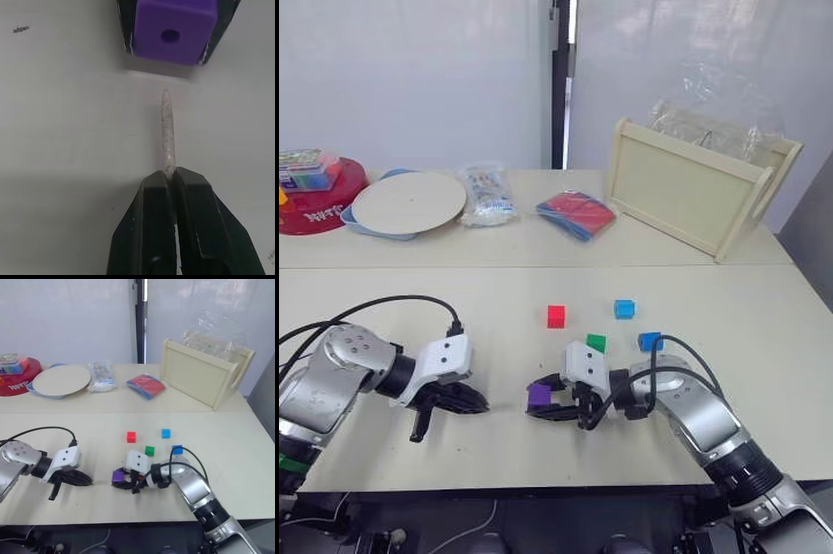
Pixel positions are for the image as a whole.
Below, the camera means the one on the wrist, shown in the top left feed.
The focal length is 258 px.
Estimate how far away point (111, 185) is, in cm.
10.8
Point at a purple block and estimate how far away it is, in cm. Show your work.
Pixel: (170, 32)
Endpoints: (134, 32), (211, 32)
Span in pixels = 211 - 134 = 77 px
True span ≈ 3.0 cm
Distance = focal length × true span / span in pixels = 258 × 3.0 / 77 = 10.1 cm
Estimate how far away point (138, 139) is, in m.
0.12
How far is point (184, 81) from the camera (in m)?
0.13
